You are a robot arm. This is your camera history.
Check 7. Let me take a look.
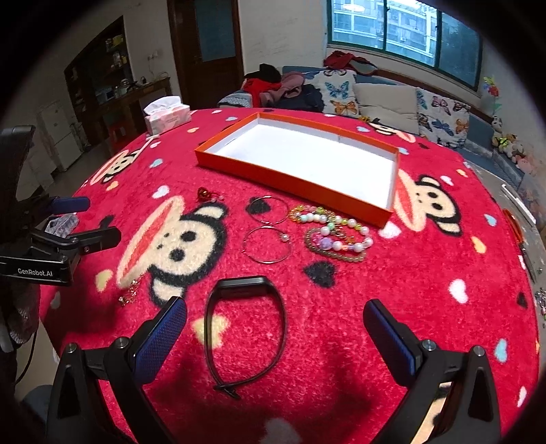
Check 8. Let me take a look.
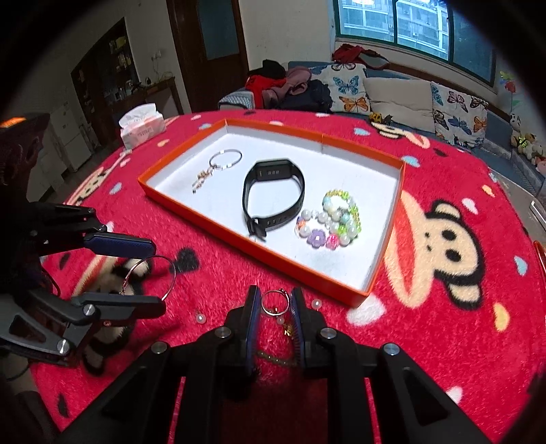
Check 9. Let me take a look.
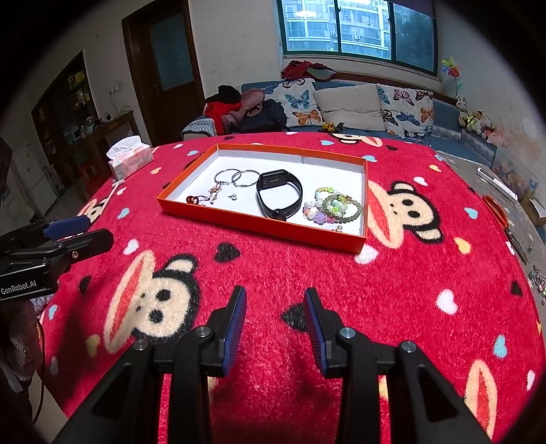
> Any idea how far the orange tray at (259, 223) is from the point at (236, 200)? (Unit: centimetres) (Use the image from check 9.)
8.4
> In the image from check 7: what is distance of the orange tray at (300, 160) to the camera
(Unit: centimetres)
31.9
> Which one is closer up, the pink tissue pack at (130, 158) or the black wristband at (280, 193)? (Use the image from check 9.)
black wristband
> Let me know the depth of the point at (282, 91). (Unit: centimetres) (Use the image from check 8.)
122.1
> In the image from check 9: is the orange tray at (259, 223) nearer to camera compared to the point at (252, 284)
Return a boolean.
False
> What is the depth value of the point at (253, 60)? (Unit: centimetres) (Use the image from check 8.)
151.2
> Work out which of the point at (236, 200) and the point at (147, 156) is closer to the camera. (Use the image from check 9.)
point at (236, 200)
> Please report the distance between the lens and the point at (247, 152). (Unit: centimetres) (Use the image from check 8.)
29.4
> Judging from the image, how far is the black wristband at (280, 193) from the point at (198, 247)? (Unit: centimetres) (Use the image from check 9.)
14.6
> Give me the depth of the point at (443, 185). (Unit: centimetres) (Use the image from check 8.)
22.0
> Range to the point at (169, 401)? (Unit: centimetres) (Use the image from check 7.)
11.6
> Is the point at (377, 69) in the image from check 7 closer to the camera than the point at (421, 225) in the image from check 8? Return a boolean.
False
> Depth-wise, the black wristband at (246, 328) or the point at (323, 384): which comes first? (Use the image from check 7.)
point at (323, 384)
